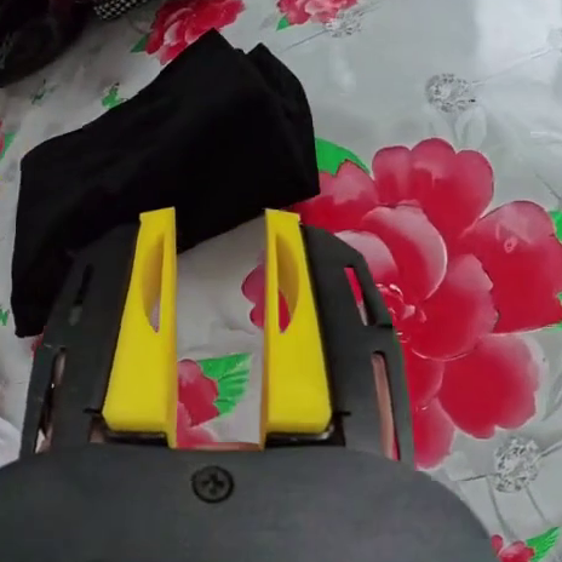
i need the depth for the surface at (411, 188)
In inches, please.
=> The depth is 9.2 inches.
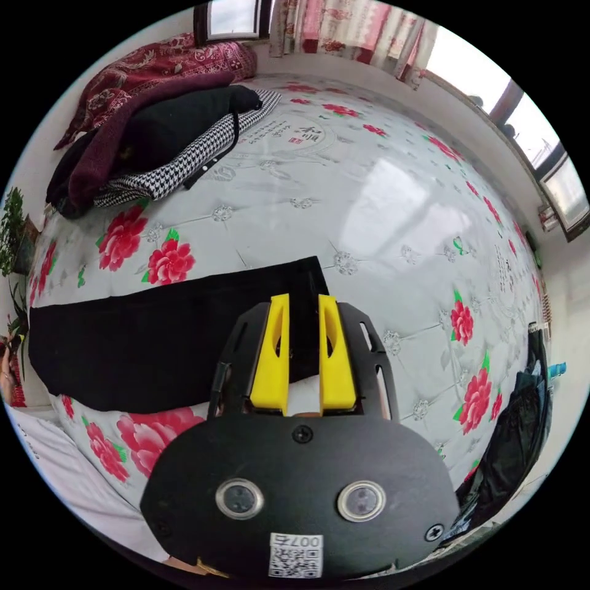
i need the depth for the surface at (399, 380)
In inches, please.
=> The depth is 8.2 inches.
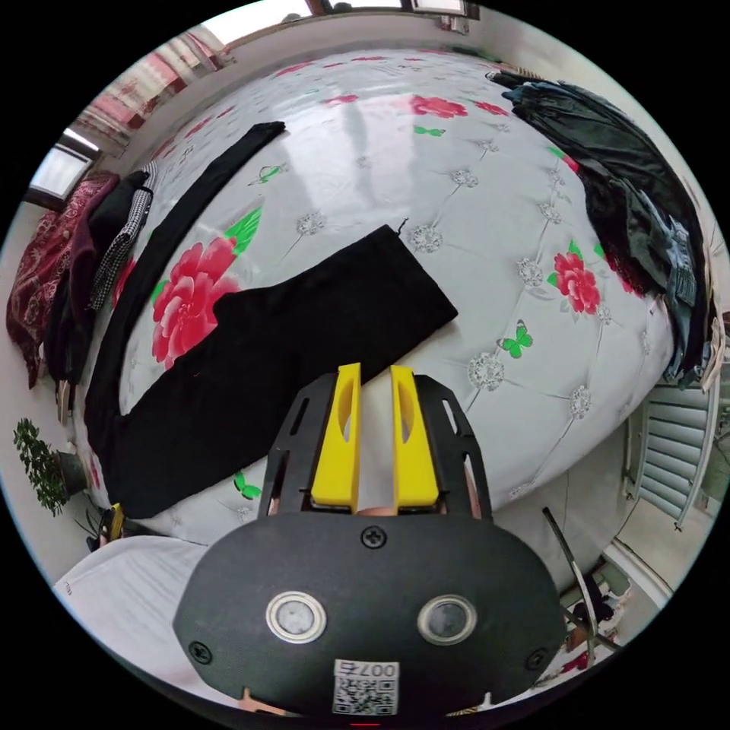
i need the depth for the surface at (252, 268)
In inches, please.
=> The depth is 8.9 inches.
